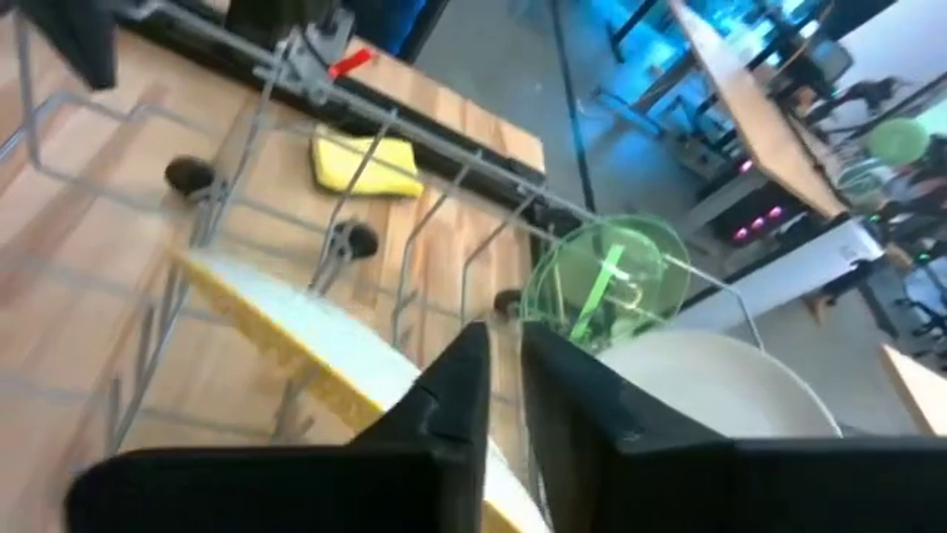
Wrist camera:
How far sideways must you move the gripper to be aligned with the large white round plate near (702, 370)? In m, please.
right 0.157 meters

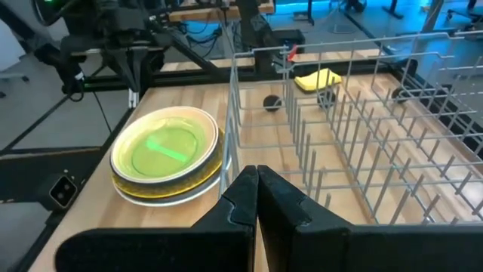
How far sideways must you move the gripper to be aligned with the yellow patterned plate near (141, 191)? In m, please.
left 0.166 meters

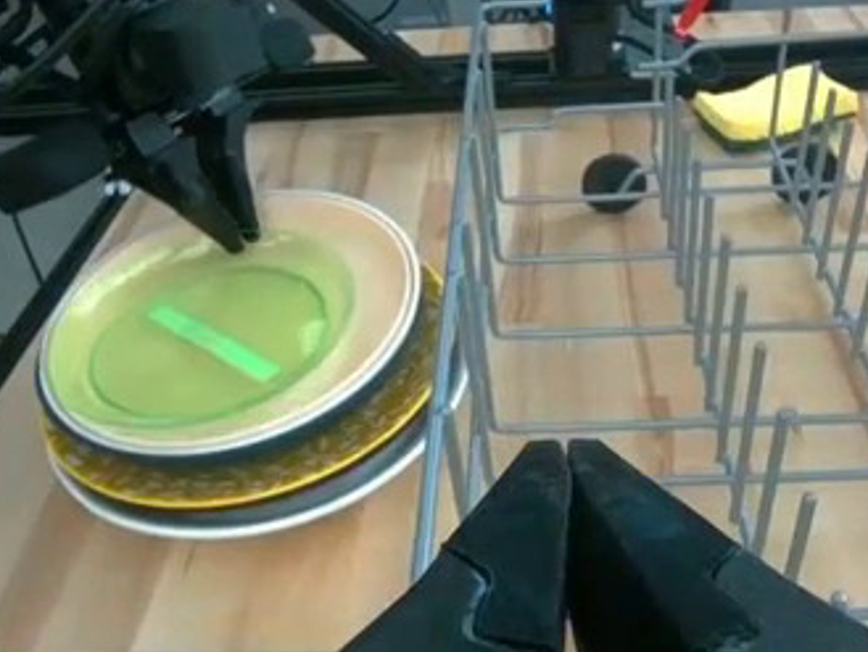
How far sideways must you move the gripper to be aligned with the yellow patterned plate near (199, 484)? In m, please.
left 0.147 meters

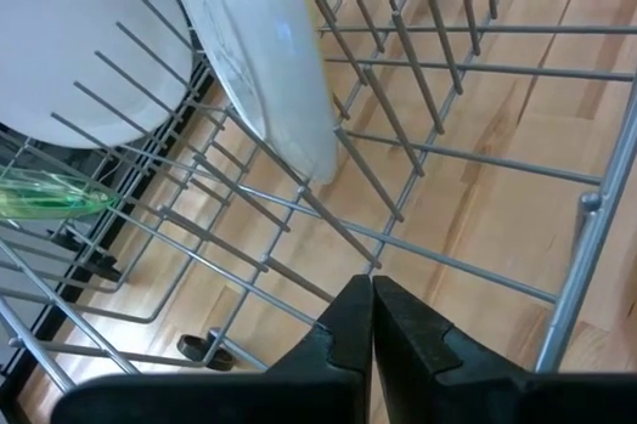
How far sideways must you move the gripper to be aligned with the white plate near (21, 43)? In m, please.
left 0.285 meters

